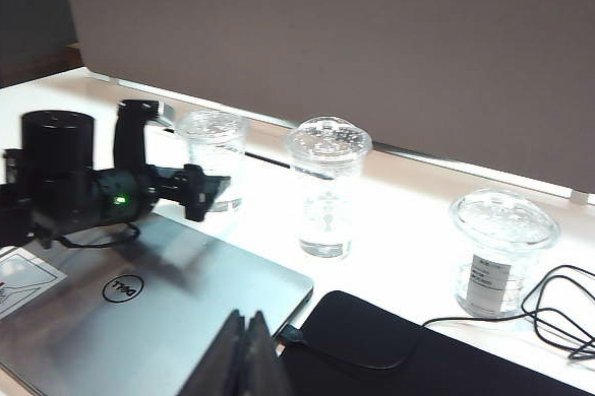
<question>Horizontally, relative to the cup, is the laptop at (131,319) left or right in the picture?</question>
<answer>left</answer>
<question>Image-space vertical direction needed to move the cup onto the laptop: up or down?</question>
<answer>down</answer>
